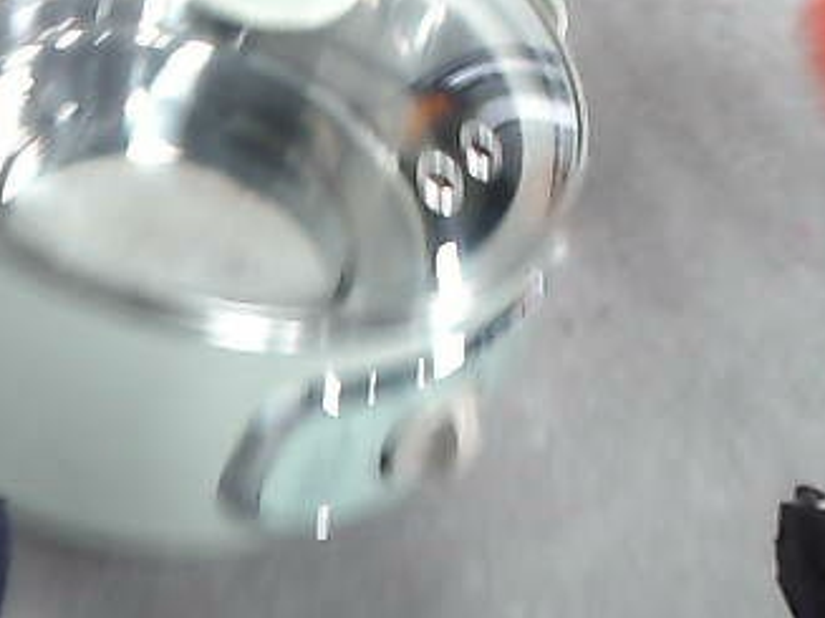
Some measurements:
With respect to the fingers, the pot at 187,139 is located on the left.
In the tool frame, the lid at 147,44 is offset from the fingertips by 10 cm left, 1 cm up and 34 cm forward.
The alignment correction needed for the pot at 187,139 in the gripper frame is 9 cm left and 4 cm down.
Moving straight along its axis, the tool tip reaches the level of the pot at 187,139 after 37 cm.
